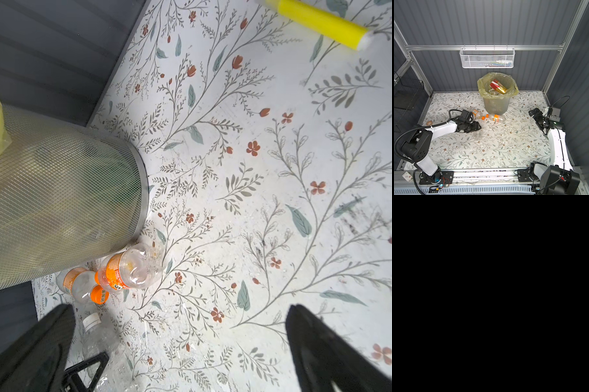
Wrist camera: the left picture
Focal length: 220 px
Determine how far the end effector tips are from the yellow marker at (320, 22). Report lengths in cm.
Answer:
26.4 cm
